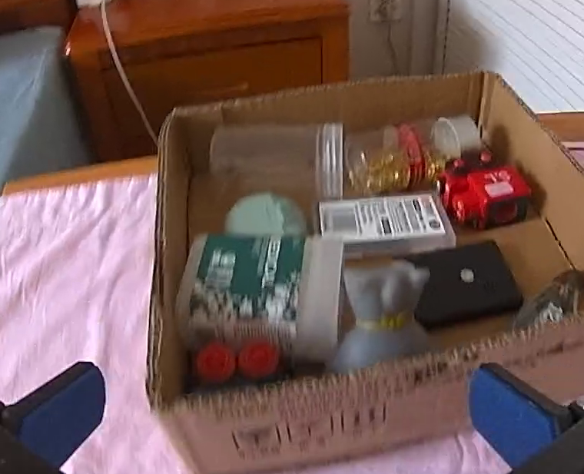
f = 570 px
Prompt: Checking: how far is pixel (309, 36) from my camera right now, in cm? No need to be exact.
Response: Approx. 93 centimetres

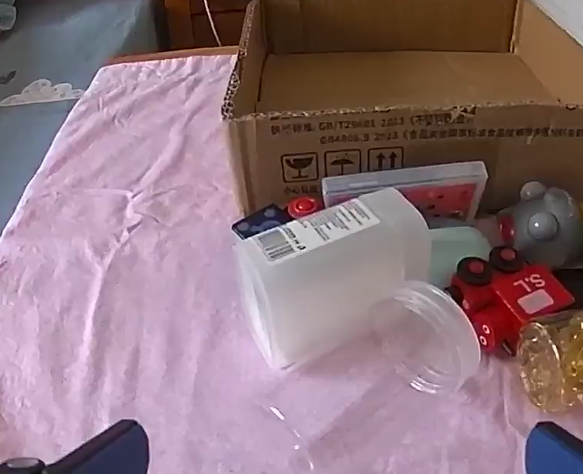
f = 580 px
Prompt: Checking: how far is pixel (119, 141) from my camera right now, in cm? No need to be exact.
Response: Approx. 45 centimetres

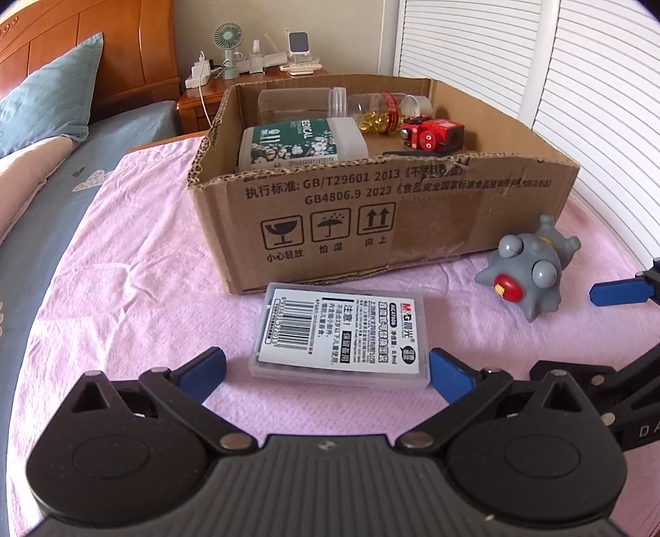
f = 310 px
Prompt: Checking: how far is pixel (583, 316) from my camera right now, in cm? No need to be exact.
Response: Approx. 17 centimetres

